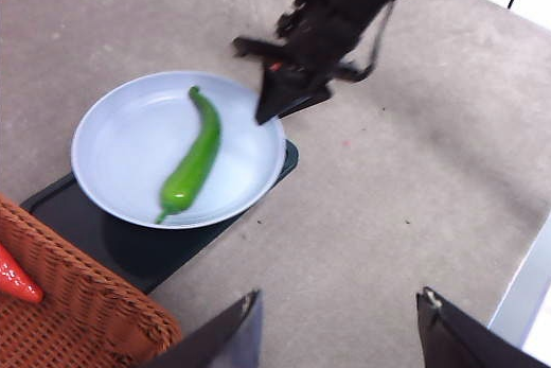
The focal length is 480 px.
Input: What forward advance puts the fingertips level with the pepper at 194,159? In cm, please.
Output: 38.4 centimeters
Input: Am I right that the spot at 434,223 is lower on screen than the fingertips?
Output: no
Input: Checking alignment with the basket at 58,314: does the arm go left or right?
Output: left
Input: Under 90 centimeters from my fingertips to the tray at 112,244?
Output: yes
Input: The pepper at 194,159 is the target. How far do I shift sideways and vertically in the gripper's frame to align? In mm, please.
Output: left by 157 millimeters, then down by 60 millimeters
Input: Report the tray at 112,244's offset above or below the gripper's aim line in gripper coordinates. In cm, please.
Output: down by 12.6 centimeters
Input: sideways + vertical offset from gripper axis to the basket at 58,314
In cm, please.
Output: left by 25.0 centimeters, then down by 16.7 centimeters
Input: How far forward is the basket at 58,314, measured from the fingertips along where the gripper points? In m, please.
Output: 0.252 meters
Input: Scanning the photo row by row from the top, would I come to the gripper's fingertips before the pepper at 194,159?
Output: no
